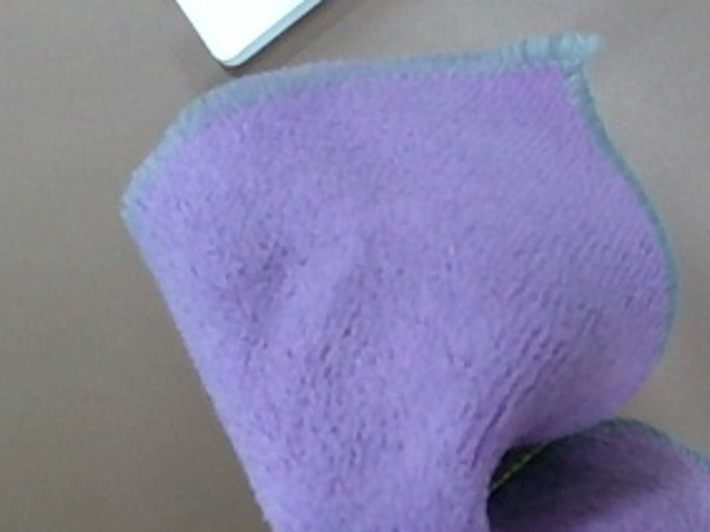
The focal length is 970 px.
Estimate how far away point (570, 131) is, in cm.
17.2
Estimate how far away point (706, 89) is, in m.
0.491
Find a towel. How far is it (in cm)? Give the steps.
Location: (405, 254)
Endpoints: (261, 503), (672, 294)
Apparent size = sqrt((672 - 261)**2 + (503 - 294)**2) = 461 px
Real size ~ 8.0 cm
Distance = focal length * real size / apparent size = 970 * 8.0 / 461 = 16.8 cm
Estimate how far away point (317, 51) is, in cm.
56.3
